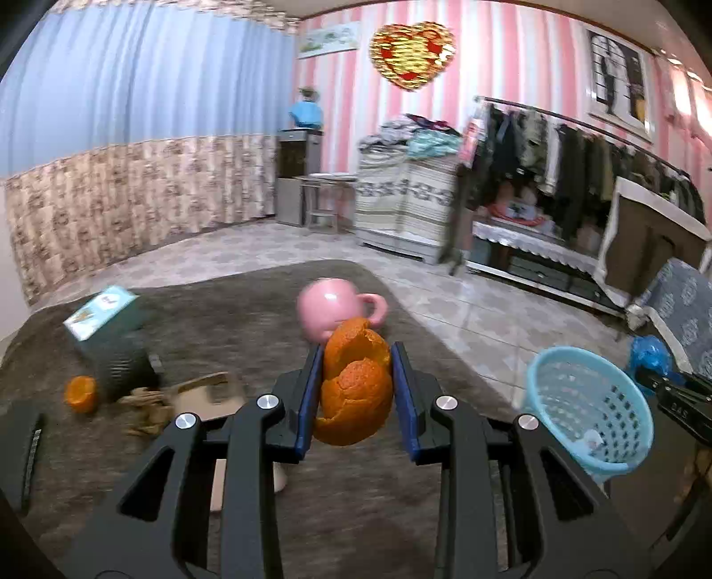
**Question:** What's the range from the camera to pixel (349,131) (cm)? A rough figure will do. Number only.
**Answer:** 244

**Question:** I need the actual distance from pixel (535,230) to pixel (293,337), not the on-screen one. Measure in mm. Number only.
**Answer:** 2146

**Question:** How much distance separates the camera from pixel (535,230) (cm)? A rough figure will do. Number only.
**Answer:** 181

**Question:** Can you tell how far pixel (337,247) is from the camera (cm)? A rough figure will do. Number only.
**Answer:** 223

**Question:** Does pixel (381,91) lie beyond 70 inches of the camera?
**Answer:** yes

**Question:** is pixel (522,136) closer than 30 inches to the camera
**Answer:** no

